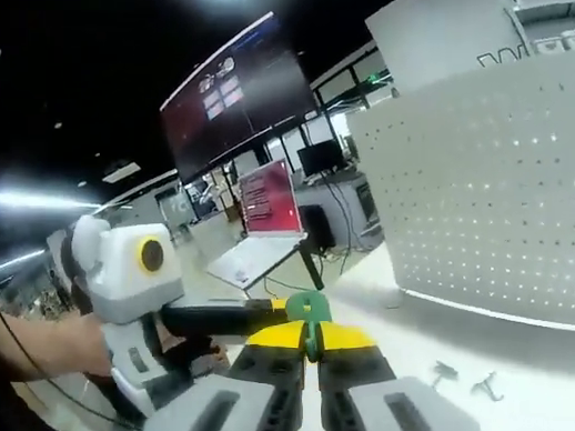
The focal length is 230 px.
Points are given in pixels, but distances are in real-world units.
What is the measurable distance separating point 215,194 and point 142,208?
208.1 centimetres

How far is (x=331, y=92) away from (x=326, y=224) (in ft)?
9.336

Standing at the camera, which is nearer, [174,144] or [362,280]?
[362,280]

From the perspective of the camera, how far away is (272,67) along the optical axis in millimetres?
531

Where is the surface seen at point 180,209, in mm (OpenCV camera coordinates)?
(-2376, -126, 4817)

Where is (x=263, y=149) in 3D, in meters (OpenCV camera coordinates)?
(-0.086, -0.232, 0.805)

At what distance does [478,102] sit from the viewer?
0.177 m

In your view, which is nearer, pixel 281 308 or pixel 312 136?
pixel 281 308

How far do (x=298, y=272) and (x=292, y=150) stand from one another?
3.698m

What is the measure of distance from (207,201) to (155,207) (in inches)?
57.08

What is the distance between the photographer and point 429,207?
1.018 ft

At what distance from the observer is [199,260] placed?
162.84 inches

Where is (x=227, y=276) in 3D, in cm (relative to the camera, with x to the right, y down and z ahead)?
(-18.3, 18.1, 67.3)

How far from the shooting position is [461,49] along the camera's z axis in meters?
1.451

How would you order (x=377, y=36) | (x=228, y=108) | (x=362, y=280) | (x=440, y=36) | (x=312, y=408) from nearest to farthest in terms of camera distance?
1. (x=312, y=408)
2. (x=362, y=280)
3. (x=228, y=108)
4. (x=440, y=36)
5. (x=377, y=36)

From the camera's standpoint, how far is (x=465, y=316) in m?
0.290

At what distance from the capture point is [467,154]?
22.1 cm

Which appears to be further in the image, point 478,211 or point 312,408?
point 312,408

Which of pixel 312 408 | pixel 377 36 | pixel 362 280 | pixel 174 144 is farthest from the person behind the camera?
pixel 377 36

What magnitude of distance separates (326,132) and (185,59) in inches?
124.90

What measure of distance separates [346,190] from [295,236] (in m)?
1.867

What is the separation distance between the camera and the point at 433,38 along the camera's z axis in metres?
1.614

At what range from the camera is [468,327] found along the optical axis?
26.6 centimetres
